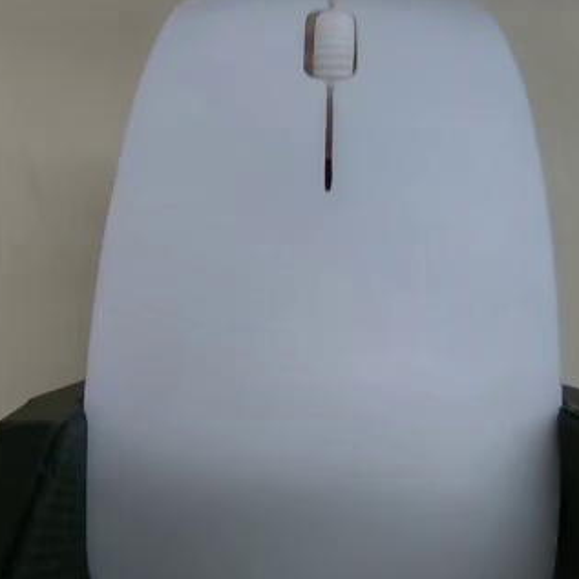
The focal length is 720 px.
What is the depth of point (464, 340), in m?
0.08
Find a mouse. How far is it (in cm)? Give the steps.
Position in the image: (322, 368)
Edges: (90, 338), (557, 338)
Apparent span = 557 - 90 = 467 px
Physical span ≈ 5.4 cm
Depth = focal length × physical span / apparent span = 720 × 5.4 / 467 = 8.3 cm
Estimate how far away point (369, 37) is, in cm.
10.2
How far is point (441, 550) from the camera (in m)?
0.08
